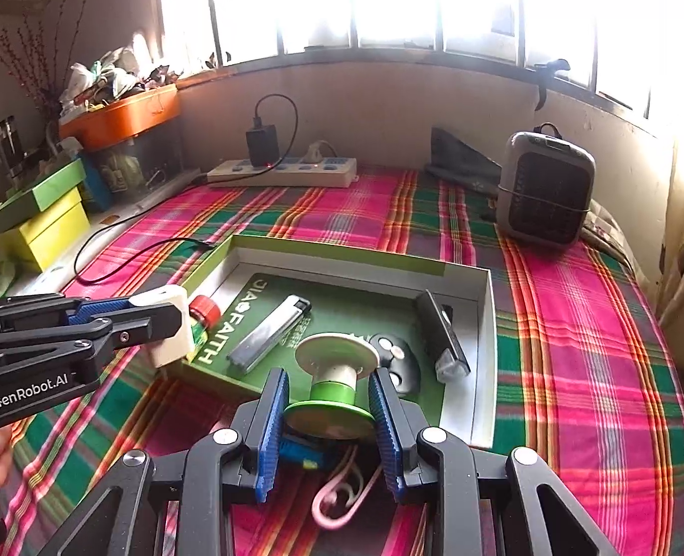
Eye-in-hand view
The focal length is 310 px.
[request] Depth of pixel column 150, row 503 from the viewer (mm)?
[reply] Depth: 48 millimeters.
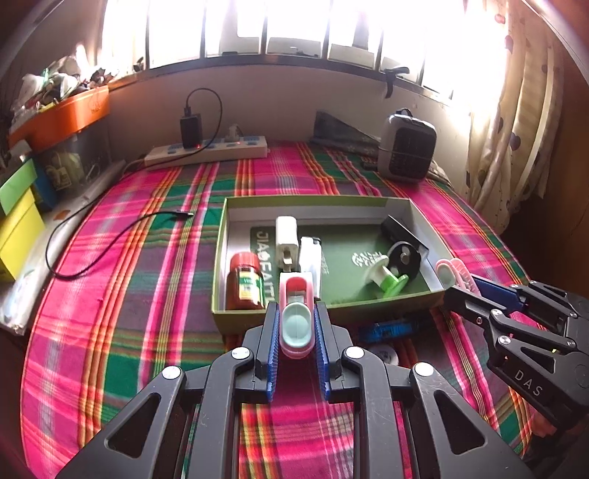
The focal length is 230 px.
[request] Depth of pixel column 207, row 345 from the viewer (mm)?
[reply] Depth: 158 millimeters.
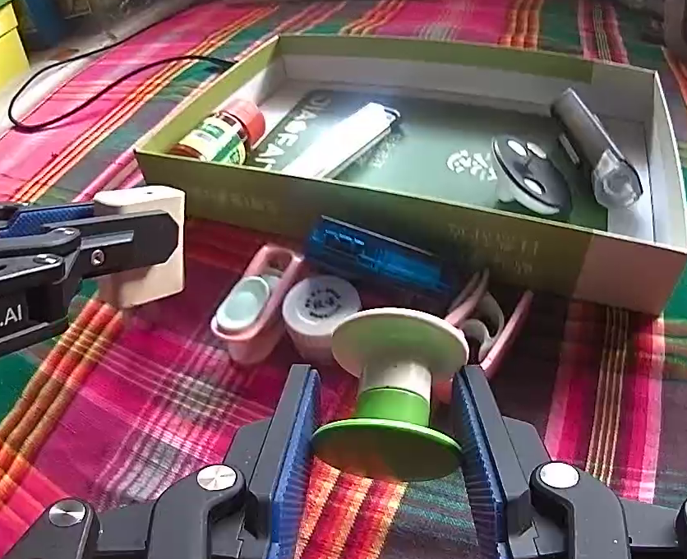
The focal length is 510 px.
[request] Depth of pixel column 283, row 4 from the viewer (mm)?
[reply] Depth: 483 millimeters.
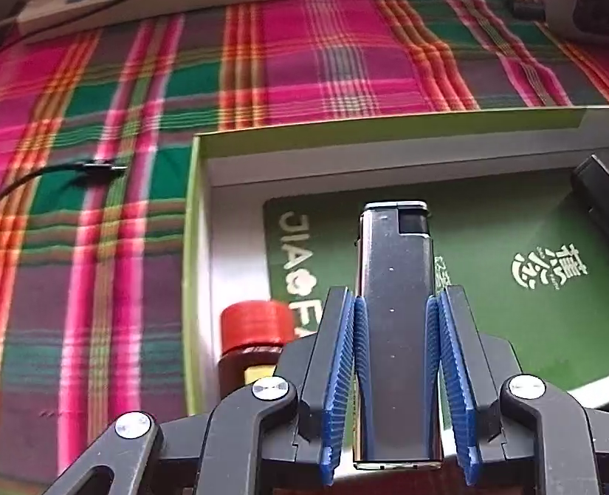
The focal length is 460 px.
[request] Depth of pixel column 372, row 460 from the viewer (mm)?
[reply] Depth: 103 millimeters.
